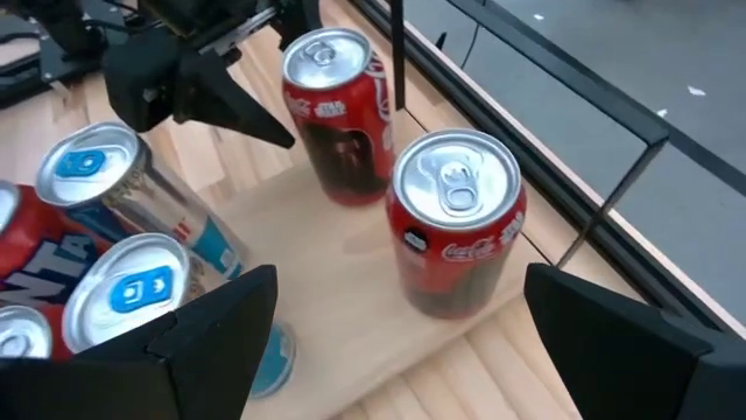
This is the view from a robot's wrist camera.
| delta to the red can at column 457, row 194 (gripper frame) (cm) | 2.7 right; 0.6 up; 5.9 forward |
